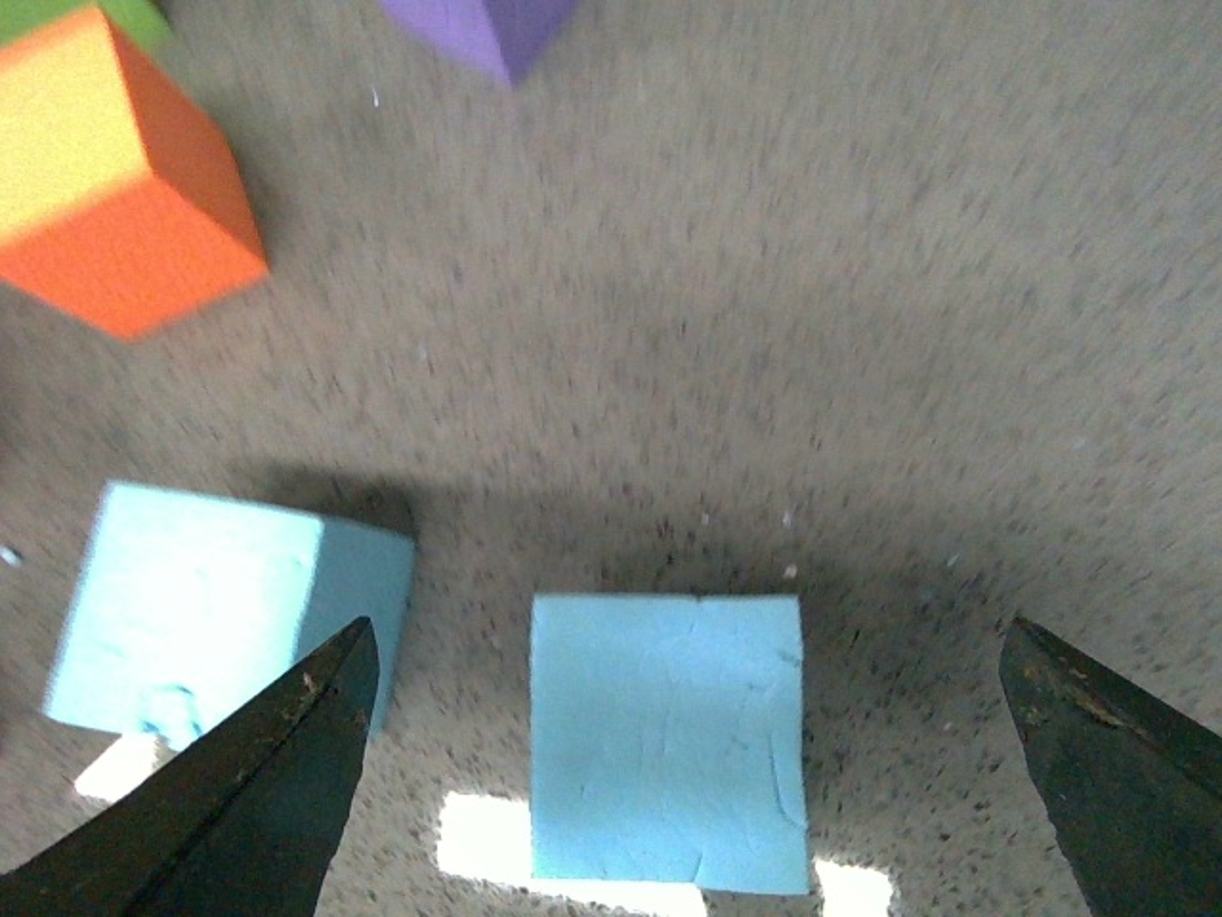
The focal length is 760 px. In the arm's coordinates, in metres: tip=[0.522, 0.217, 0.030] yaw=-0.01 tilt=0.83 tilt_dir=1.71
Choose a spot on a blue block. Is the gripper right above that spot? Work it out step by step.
Blue block: pixel (663, 696)
Spot straight below the gripper: (694, 659)
Error right in the picture ≈ -0.006 m
Error up in the picture ≈ -0.007 m
Picture right, in the arm's axes = (cos(yaw), sin(yaw)) = (cos(-0.01), sin(-0.01)) = (1.000, -0.010)
Picture up, in the arm's axes = (-sin(yaw), cos(yaw)) = (0.010, 1.000)
Move = error right * picture right + error up * picture up = -0.006 * (1.000, -0.010) + (-0.007) * (0.010, 1.000) = (-0.006, -0.007) m
Target = tip + move = (0.522, 0.217) + (-0.006, -0.007) = (0.516, 0.210) m
Distance to move = sqrt((-0.006)^2 + (-0.007)^2) = 0.009 m
Lined up (within 0.02 m)? 0.009 < 0.02, so yes
